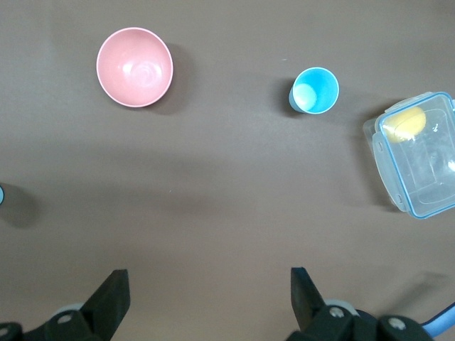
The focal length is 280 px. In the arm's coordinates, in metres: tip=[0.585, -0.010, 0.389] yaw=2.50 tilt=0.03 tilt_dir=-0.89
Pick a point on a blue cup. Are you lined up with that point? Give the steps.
Blue cup: at (315, 91)
Where the gripper would land: (227, 180)
Offset right in the picture ≈ 0.170 m
Offset up in the picture ≈ 0.168 m
Picture right, in the arm's axes = (cos(yaw), sin(yaw)) = (cos(2.50), sin(2.50)) = (-0.801, 0.598)
Picture up, in the arm's axes = (-sin(yaw), cos(yaw)) = (-0.598, -0.801)
Move = offset right · picture right + offset up · picture up = 0.170 · (-0.801, 0.598) + 0.168 · (-0.598, -0.801) = (-0.237, -0.033) m
New position = tip + move = (0.585, -0.010) + (-0.237, -0.033) = (0.348, -0.043) m
Length of the move = √((-0.237)² + (-0.033)²) = 0.239 m
Lined up (within 0.02 m)? 0.239 ≥ 0.02, so no
